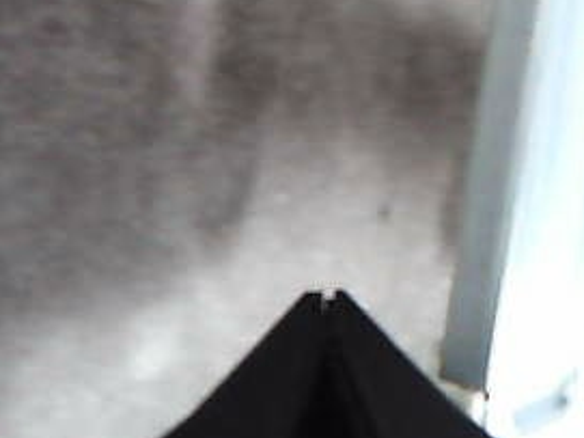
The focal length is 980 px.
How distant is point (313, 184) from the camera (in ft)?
0.530

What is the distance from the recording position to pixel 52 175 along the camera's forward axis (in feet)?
0.398

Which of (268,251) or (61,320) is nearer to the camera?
(61,320)

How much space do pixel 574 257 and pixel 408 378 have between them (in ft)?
0.125

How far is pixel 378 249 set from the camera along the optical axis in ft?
0.596

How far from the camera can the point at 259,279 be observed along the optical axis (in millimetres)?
158

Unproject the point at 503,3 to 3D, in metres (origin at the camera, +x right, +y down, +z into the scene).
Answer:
(0.026, -0.026, 0.118)

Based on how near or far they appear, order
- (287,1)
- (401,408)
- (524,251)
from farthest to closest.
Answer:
(287,1)
(524,251)
(401,408)

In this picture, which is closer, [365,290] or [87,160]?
[87,160]

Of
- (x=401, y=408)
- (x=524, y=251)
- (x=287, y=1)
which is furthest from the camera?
(x=287, y=1)

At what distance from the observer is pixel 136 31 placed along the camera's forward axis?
125mm

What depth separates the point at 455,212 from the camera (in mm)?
201

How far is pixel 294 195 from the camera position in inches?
6.23

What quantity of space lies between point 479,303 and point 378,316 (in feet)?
0.234

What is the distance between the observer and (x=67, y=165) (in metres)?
0.123

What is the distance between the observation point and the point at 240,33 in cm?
13.9

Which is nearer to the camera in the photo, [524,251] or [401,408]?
[401,408]

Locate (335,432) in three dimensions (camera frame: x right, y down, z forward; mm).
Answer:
(5, 24, 112)

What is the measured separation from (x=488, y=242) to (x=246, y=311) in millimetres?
52

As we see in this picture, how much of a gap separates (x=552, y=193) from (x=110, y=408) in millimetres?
68

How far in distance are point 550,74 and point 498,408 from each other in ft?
0.134

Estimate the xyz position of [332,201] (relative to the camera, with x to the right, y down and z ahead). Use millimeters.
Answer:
(7, -3, 167)

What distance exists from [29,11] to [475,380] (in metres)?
0.067
